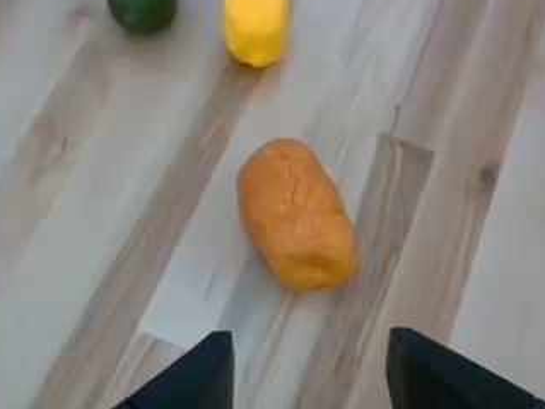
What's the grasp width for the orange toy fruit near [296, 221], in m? Just about 0.055 meters.
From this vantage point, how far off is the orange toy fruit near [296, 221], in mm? 302 millimeters.
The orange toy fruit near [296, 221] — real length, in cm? Maybe 9.0 centimeters.
